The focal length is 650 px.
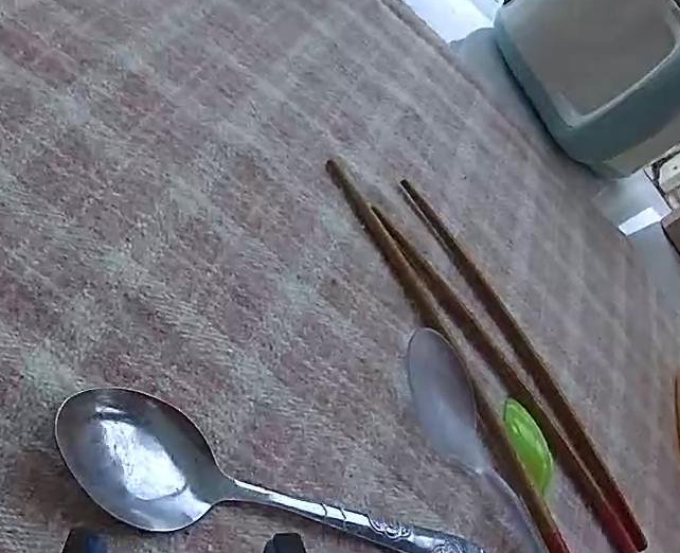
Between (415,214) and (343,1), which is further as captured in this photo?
(343,1)

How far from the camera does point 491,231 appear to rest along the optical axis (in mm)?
326

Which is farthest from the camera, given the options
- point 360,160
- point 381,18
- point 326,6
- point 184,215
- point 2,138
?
point 381,18

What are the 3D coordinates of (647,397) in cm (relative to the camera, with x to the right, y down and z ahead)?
(19.9, 6.6, 37.8)

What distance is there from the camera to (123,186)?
19.4 cm

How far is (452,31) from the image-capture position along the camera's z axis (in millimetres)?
440

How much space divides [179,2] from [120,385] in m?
0.18

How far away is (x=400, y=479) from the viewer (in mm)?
212

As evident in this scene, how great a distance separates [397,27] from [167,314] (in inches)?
10.55

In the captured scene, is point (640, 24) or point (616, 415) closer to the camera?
point (616, 415)

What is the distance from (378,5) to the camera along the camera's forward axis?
376mm

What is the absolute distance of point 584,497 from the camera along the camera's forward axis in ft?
0.93

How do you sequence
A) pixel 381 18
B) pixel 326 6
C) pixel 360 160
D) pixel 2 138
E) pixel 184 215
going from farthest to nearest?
1. pixel 381 18
2. pixel 326 6
3. pixel 360 160
4. pixel 184 215
5. pixel 2 138

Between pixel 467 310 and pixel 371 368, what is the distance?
2.55 inches

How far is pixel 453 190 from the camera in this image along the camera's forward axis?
0.32 m

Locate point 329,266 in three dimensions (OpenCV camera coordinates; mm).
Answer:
(-4, -4, 236)

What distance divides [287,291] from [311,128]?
0.09 meters

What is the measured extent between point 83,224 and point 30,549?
0.09m

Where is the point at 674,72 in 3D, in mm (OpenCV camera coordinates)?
(215, -133, 360)

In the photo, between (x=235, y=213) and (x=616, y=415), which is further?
(x=616, y=415)

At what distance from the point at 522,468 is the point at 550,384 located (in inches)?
2.25

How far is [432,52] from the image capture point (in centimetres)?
39.0

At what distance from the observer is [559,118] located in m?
0.43
